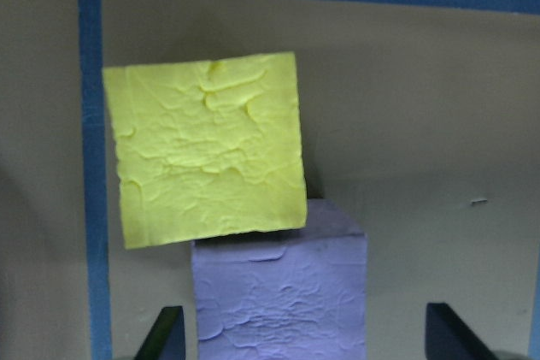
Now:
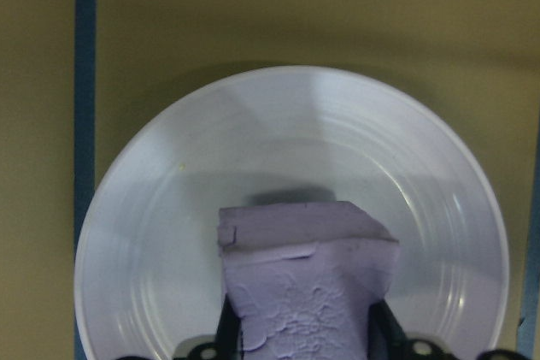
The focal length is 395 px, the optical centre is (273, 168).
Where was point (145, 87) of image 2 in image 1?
out of view
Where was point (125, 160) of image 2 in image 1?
out of view
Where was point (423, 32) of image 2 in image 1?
out of view
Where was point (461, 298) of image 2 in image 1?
out of view
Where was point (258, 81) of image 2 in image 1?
out of view
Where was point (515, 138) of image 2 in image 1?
[52, 173]
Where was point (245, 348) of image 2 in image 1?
moved
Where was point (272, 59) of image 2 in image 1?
out of view
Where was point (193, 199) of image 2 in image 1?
out of view
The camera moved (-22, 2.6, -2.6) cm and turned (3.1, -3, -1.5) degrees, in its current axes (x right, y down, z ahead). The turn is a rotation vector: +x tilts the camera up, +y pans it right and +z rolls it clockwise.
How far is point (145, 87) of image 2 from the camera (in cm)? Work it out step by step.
In image 1: out of view, so can't triangulate
Estimated depth ≈ 19.3 cm
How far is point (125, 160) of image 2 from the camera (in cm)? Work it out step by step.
In image 1: out of view, so can't triangulate
Estimated depth ≈ 17.2 cm
